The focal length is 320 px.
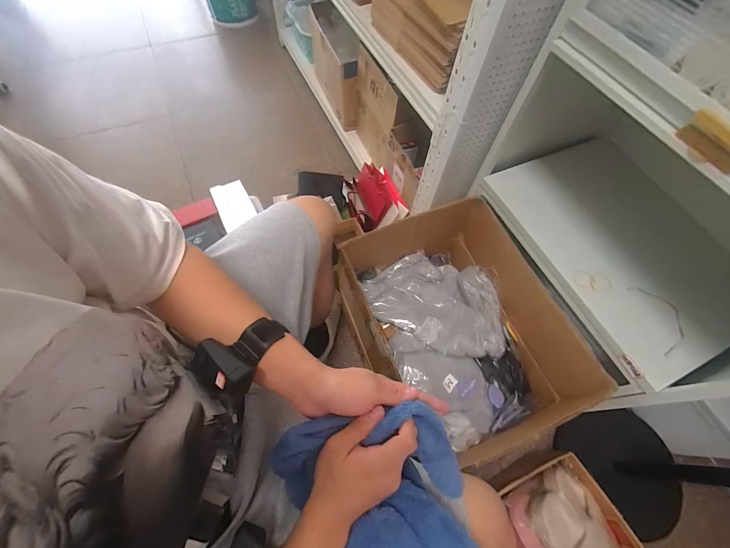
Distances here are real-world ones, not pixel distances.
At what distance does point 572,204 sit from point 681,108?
45.6 centimetres

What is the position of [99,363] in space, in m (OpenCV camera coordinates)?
(-0.181, 0.061, 0.219)

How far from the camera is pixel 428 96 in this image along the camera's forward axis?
0.774 metres

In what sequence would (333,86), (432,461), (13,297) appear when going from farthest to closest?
(333,86) > (432,461) > (13,297)

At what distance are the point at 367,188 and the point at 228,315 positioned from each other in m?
0.822

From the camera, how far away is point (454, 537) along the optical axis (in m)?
0.342

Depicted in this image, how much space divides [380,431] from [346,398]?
49mm

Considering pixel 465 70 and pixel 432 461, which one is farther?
pixel 465 70

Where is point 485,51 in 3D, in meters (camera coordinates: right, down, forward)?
(0.205, -0.378, 0.544)

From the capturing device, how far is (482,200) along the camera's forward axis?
824 mm

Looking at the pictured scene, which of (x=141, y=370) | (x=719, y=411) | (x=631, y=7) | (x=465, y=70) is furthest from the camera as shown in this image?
(x=719, y=411)

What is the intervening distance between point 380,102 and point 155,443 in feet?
3.705

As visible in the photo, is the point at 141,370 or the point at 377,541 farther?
the point at 377,541

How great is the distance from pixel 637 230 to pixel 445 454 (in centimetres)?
79.5

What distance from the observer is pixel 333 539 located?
32.9 centimetres

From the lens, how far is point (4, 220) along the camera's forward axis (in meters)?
0.196

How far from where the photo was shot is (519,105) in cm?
67.8

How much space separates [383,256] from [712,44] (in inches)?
26.12

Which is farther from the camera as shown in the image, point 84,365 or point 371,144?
point 371,144

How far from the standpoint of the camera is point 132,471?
22.6 centimetres

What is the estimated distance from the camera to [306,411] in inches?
14.40

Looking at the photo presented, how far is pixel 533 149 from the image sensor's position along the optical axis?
81.8cm

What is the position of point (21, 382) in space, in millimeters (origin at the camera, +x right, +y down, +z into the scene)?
(-196, 62, 182)
